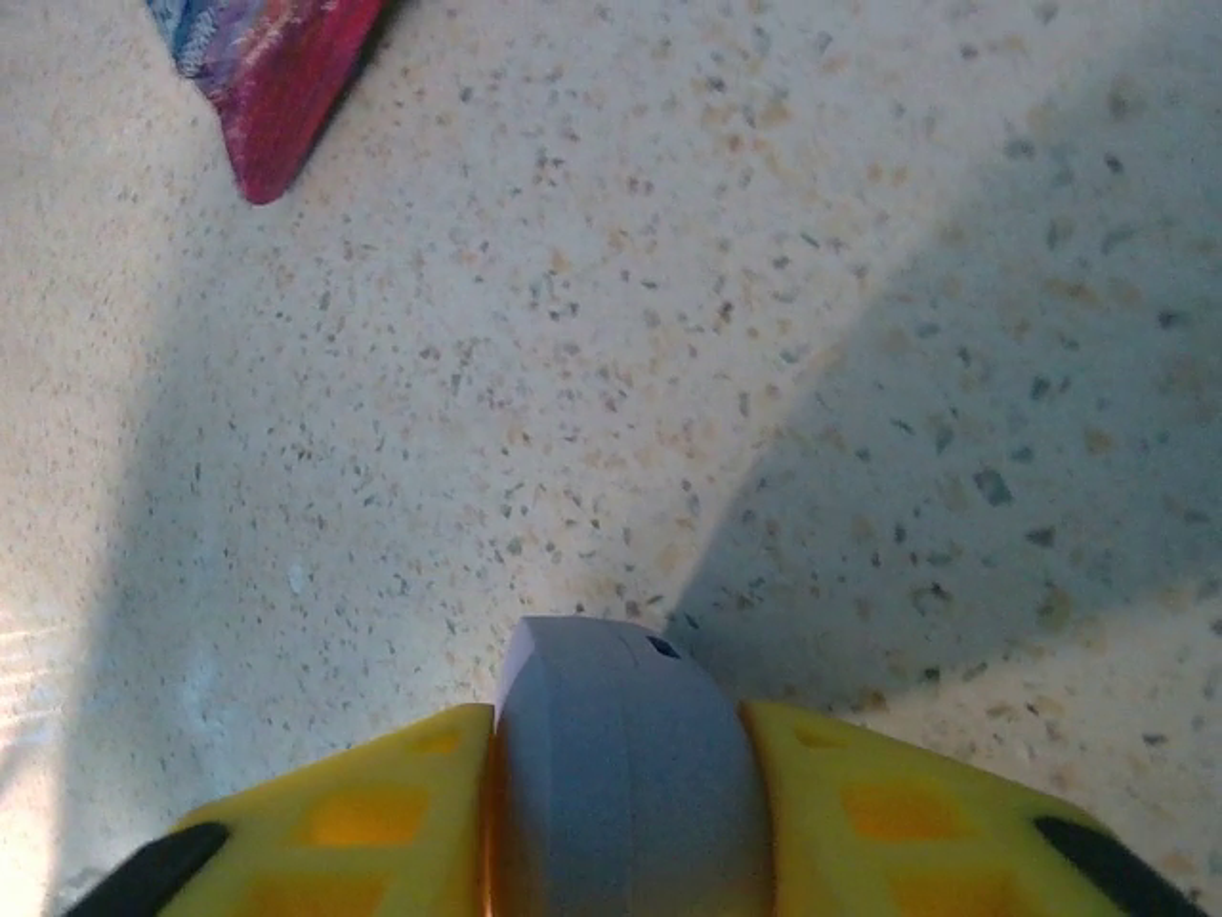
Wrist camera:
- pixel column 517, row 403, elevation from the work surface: 0.000 m.
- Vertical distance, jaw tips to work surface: 0.026 m.
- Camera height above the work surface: 0.099 m.
